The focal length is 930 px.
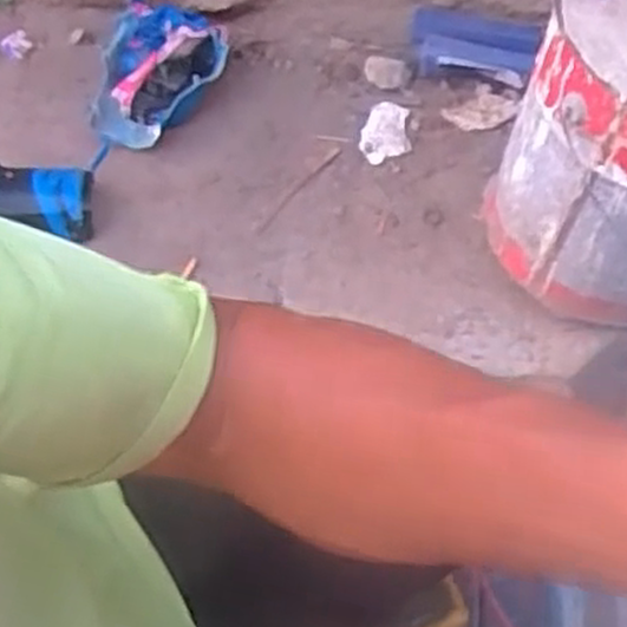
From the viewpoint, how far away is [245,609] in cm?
84.8

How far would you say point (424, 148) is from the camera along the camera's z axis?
1.279m

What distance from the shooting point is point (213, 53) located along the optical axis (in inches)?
50.30

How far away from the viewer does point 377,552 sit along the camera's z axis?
0.358 meters

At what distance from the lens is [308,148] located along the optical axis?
127.3cm

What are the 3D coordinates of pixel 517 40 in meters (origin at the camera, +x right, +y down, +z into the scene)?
(0.289, -0.386, 1.298)

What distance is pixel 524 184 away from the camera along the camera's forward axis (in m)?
1.034

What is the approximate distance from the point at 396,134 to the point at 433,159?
0.076 m

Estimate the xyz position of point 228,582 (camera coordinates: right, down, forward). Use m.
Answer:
(-0.078, 0.245, 0.858)

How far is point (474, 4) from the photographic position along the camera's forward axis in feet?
4.464

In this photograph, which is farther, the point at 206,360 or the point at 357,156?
the point at 357,156

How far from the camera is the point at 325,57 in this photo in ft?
4.592

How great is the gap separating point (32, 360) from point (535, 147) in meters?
0.757

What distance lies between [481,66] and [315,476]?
40.29 inches

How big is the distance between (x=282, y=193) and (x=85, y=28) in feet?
1.472

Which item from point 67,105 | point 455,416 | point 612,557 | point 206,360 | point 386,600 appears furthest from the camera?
point 67,105

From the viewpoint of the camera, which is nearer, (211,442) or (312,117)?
(211,442)

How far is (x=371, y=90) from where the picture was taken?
52.74 inches

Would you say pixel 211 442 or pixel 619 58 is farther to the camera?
pixel 619 58

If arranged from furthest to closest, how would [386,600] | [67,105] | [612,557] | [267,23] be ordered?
1. [267,23]
2. [67,105]
3. [386,600]
4. [612,557]

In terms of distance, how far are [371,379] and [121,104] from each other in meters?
1.012

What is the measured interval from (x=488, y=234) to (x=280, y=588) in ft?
1.720

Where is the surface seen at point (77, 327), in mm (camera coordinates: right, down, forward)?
(-85, 5, 333)
